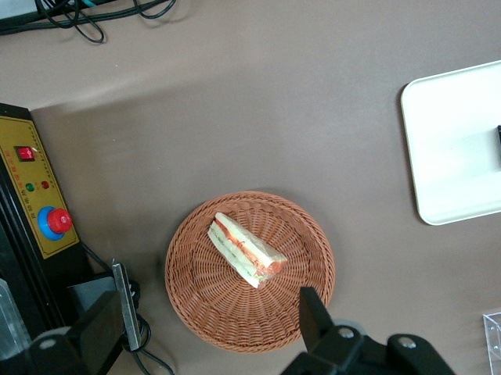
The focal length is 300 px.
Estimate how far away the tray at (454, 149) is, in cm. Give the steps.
Physical span ~ 26.7 cm
Edge pixels: (448, 72), (472, 218)
Span in the image = sqrt((472 - 448)**2 + (218 - 72)**2) = 148 px
Depth = focal length * physical span / span in the image = 300 * 26.7 / 148 = 54.1 cm
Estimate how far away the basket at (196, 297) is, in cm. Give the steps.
Physical span ~ 29.1 cm
Edge pixels: (194, 332), (303, 209)
Span in the image = sqrt((303 - 194)**2 + (332 - 209)**2) = 164 px
Depth = focal length * physical span / span in the image = 300 * 29.1 / 164 = 53.2 cm
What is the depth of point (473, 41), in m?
0.525
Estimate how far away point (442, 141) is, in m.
0.540
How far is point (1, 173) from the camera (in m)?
0.427
